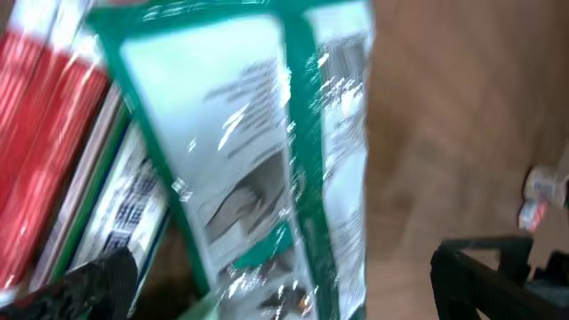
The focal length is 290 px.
### What distance is point (x=462, y=303) from the camera at (millimeters)? Use a full sentence.
In this image, the depth of point (x=462, y=303) is roughly 76 millimetres.

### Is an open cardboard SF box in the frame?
No

### Out of point (x=543, y=164) and point (x=353, y=114), which one is the farther away? Use a full sentence.
In this photo, of point (x=543, y=164) and point (x=353, y=114), the more distant one is point (x=543, y=164).

